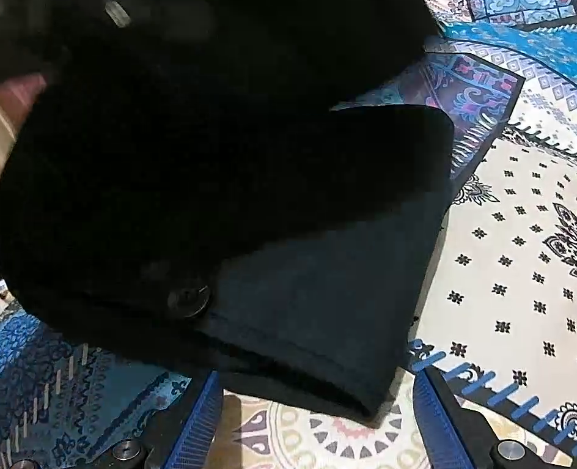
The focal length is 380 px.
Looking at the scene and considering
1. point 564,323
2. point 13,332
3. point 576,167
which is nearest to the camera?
point 564,323

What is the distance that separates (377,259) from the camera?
0.471 ft

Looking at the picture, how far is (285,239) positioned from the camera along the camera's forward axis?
153mm

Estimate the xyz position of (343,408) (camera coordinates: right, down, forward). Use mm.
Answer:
(18, 56, 112)

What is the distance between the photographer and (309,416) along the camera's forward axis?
0.369 feet

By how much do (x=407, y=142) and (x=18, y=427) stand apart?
25.5 centimetres

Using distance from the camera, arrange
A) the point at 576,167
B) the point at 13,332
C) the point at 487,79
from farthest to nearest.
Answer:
the point at 487,79, the point at 576,167, the point at 13,332

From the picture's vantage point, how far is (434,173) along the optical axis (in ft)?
0.585

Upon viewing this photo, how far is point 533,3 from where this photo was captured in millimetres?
453

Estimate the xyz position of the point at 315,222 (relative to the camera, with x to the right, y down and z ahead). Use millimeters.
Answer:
(11, -5, 158)

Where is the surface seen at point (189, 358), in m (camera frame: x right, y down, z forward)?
(-0.038, 0.046, 0.134)

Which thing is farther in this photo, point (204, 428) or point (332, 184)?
point (332, 184)

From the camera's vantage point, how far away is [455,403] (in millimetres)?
85

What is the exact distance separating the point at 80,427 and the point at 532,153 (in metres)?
0.320

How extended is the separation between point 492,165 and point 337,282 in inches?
6.21

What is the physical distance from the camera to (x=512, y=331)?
0.126 m

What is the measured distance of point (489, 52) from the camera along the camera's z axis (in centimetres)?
31.5

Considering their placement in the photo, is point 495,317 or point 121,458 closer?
point 121,458

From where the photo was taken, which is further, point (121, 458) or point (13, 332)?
point (13, 332)

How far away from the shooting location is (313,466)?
99 mm

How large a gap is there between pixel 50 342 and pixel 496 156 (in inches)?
11.86

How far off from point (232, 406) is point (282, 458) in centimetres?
2.7

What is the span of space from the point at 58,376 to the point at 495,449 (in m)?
0.182
